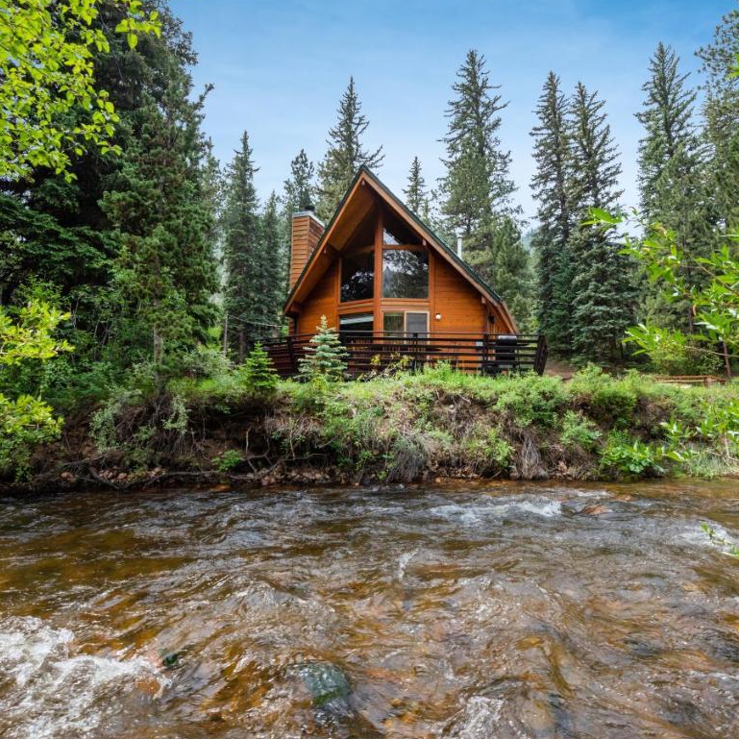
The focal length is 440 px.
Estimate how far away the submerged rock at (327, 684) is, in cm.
282.6
